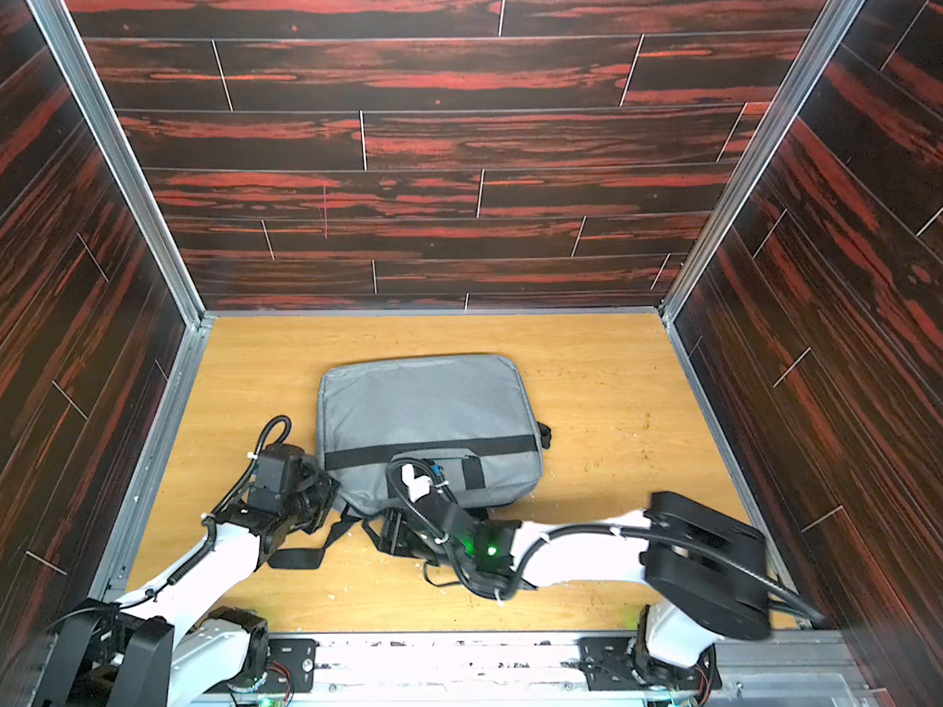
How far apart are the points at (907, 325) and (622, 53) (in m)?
0.57
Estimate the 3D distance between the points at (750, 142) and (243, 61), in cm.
91.8
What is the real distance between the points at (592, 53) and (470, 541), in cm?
77.0
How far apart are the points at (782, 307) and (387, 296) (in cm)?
79.1
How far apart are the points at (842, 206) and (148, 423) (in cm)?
132.1
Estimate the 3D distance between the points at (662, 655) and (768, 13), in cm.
94.7
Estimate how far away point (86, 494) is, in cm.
85.1
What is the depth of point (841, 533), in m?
0.76
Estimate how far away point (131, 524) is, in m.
0.93
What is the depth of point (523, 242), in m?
1.07
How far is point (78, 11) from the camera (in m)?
0.77
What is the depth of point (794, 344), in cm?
84.7
